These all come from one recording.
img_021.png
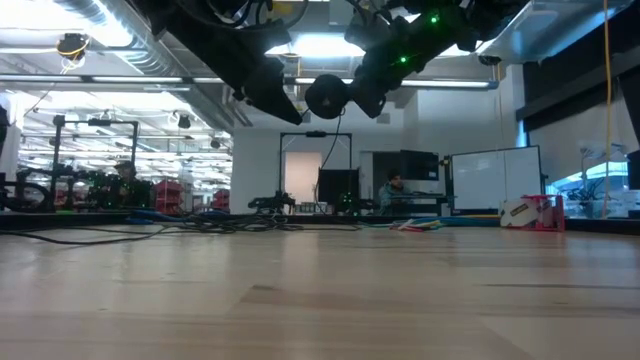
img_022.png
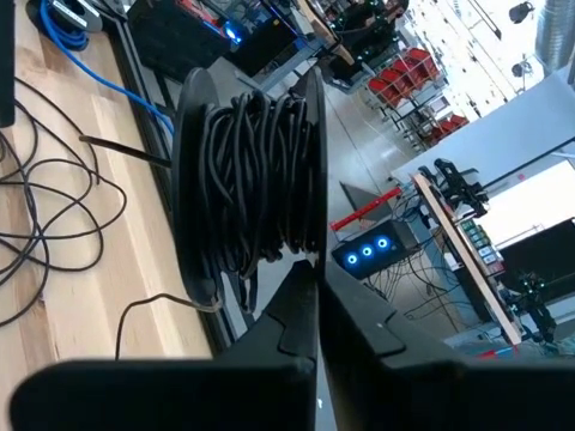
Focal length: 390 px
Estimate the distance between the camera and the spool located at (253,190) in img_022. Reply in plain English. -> The depth is 11 cm.
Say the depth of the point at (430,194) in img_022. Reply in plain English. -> Depth: 262 cm.
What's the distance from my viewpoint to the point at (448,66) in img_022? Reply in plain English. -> The camera is 475 cm from the point at (448,66) in img_022.
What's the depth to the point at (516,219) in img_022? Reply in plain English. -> Close to 353 cm.
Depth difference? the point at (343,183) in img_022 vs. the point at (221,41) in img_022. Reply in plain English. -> That's about 156 cm.
